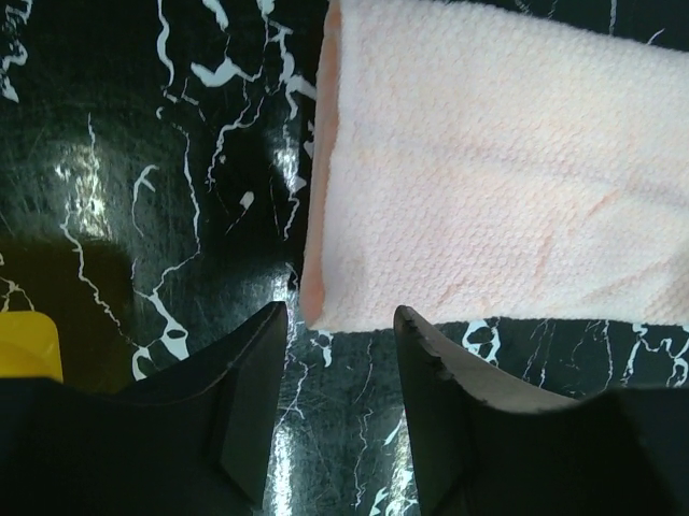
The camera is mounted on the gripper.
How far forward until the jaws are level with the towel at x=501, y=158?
~68 millimetres
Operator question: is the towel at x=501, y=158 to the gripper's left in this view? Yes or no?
No
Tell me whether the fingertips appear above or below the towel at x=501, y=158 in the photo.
Below
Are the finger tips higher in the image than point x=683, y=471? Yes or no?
Yes
